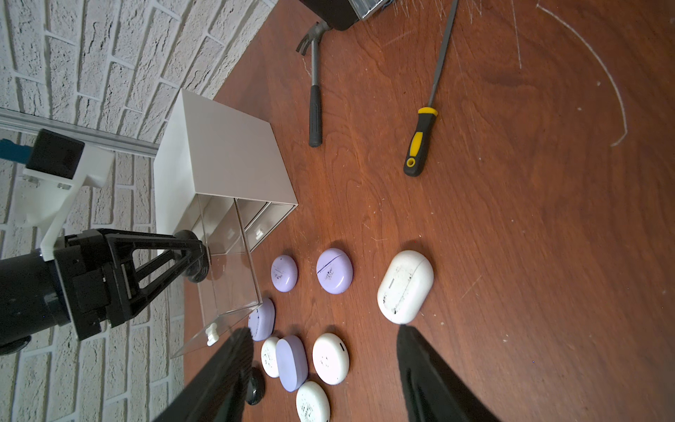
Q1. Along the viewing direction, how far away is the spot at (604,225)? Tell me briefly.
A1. Roughly 150 millimeters.

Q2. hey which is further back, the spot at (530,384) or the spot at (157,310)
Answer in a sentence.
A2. The spot at (157,310) is further.

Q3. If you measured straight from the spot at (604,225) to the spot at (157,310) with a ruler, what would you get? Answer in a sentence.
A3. It's about 899 millimeters.

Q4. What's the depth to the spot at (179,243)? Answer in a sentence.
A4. That's 257 millimeters.

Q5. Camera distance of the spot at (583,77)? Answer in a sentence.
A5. It's about 161 millimeters away.

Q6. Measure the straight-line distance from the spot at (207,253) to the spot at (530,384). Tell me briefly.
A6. Roughly 312 millimeters in a straight line.

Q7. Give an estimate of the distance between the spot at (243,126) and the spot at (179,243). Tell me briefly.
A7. Around 197 millimeters, point to point.

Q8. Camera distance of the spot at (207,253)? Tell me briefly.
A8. About 277 millimeters from the camera.

